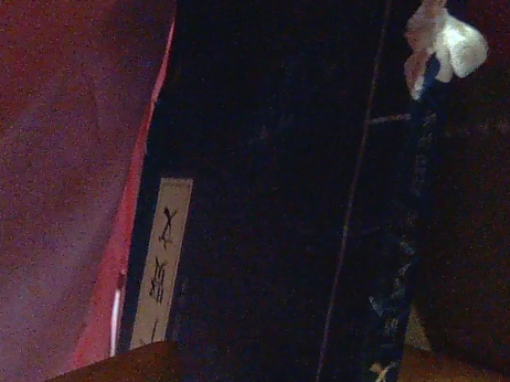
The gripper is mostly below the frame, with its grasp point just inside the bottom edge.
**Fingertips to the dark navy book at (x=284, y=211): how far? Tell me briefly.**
0.034m away.

